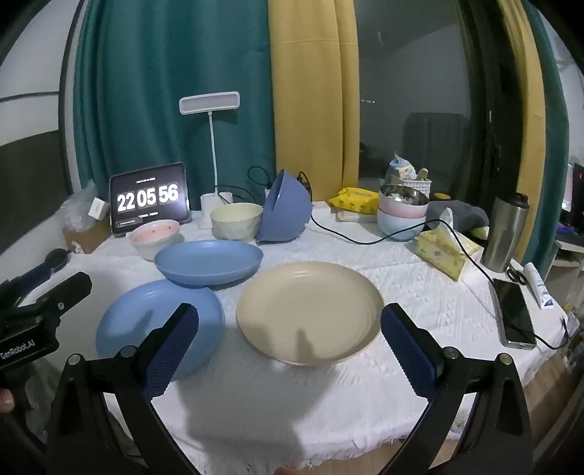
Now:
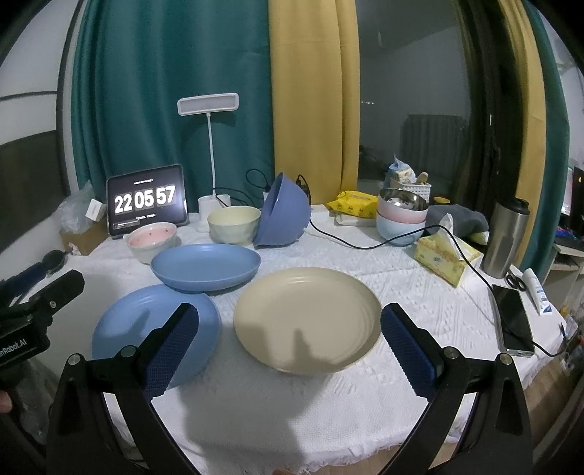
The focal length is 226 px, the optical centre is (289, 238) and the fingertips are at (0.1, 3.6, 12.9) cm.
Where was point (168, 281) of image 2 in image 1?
[172, 275]
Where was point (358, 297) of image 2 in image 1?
[361, 291]
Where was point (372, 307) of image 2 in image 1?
[374, 300]
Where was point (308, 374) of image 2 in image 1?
[312, 365]
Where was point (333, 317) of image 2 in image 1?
[335, 310]
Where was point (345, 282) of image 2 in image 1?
[348, 276]
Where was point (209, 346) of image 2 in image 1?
[213, 339]
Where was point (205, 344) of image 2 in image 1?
[208, 337]
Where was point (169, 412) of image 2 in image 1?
[171, 406]
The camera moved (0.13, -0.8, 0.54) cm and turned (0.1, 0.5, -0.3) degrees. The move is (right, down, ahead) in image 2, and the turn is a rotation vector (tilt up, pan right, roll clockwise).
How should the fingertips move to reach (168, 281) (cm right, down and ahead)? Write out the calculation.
Match in image 1: (172, 275)
Lens distortion: too large to triangulate
Estimated depth ≈ 30.0 cm
Right of the camera ≈ -18.1 cm
Down from the camera ≈ 6.4 cm
From the fingertips = (right, down, depth) - fingertips = (-18.1, 6.4, 30.0) - (0.1, 3.6, 12.9) = (-18.2, 2.8, 17.1) cm
Between the fingers? no
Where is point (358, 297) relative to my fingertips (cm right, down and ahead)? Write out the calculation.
Match in image 1: (361, 291)
Lens distortion: small
With the camera's turn undone = (361, 291) rotated by (-0.1, -0.5, 0.3) degrees = (359, 292)
Shift in y = 292 - 297 = -5 px, too small to triangulate
Estimated depth ≈ 30.9 cm
Right of the camera ≈ 10.1 cm
Down from the camera ≈ 8.6 cm
From the fingertips = (right, down, depth) - fingertips = (10.1, 8.6, 30.9) - (0.1, 3.6, 12.9) = (10.0, 5.0, 18.0) cm
Between the fingers? no
